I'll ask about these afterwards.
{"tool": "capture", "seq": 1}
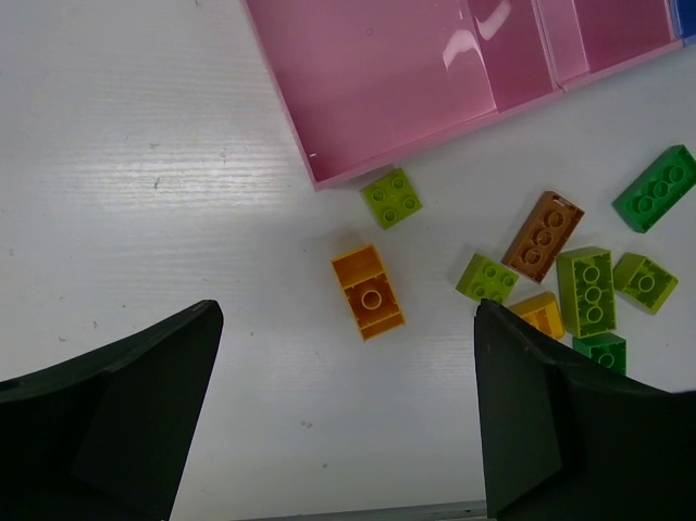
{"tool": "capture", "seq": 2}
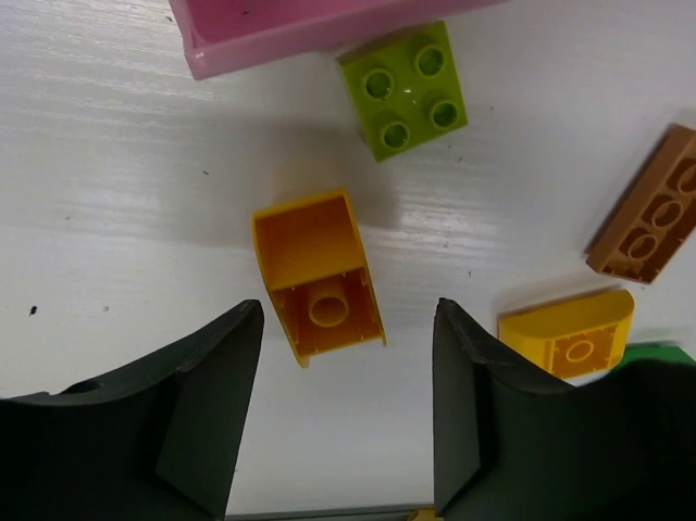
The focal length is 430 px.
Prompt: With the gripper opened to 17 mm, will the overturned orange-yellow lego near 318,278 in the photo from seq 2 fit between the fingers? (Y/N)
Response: N

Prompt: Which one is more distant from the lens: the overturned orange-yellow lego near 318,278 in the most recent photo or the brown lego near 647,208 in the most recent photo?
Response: Farther: the brown lego

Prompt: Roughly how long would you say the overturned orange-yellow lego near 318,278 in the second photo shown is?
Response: Roughly 51 mm at its longest.

